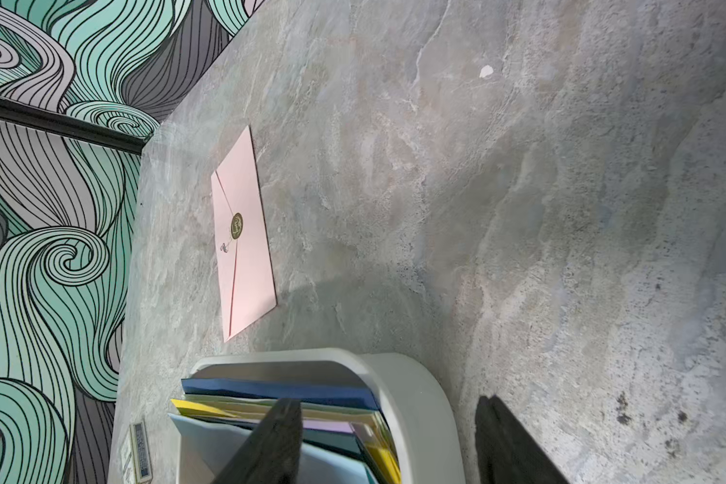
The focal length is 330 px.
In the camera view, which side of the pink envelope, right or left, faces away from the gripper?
left
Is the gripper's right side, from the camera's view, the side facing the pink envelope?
no
